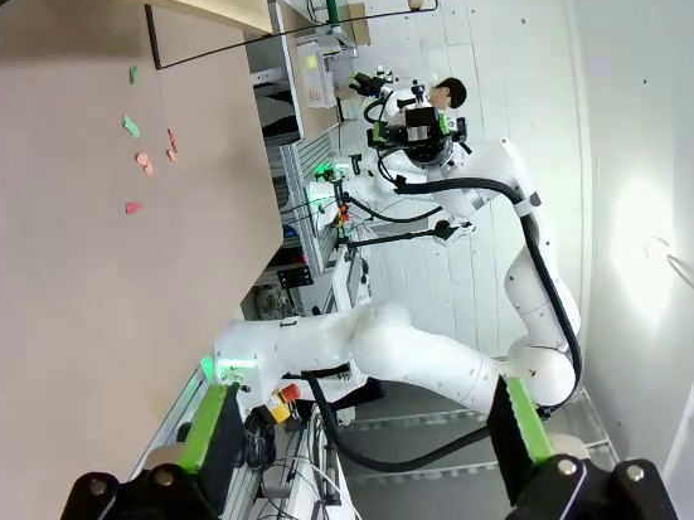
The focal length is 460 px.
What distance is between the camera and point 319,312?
7.719 feet

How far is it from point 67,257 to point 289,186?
1.659m

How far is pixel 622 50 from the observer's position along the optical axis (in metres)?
2.333

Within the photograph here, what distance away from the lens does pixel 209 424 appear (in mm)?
117

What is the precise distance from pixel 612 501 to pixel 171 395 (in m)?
0.498

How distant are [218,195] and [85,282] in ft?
1.132

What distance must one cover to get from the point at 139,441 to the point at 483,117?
351.4 cm

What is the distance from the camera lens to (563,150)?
336.6 centimetres

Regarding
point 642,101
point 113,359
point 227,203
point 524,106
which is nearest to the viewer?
point 113,359

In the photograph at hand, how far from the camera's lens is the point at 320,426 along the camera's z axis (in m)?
1.231

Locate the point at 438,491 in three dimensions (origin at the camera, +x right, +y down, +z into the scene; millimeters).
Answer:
(642, 1620, 2874)

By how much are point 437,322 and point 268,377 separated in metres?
3.581

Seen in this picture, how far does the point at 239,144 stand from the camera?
31.77 inches

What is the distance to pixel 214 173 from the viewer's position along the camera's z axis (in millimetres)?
692

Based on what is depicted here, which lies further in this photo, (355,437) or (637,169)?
(355,437)

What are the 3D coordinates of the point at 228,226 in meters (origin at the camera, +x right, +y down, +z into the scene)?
(-0.191, -0.055, 0.721)

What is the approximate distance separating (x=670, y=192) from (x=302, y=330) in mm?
2425

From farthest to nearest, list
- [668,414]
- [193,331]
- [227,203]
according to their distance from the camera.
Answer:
1. [668,414]
2. [227,203]
3. [193,331]

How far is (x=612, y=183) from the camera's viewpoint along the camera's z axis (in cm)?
297.2

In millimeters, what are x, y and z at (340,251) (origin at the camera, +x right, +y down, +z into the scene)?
(-34, -48, 2496)

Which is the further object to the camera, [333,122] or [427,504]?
[427,504]

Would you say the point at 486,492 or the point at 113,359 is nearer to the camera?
the point at 113,359

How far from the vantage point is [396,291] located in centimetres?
422.8
